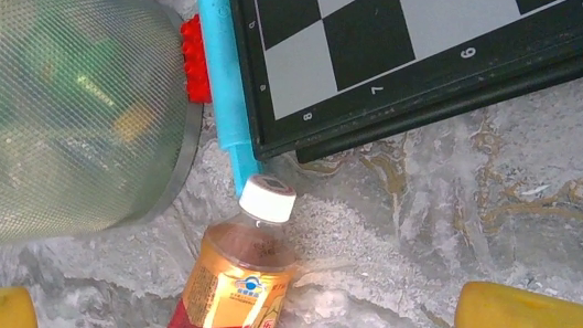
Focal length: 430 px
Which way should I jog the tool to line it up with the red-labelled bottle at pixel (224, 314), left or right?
left
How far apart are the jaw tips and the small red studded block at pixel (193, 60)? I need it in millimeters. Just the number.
254
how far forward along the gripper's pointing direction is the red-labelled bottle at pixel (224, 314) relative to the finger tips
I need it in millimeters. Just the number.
104
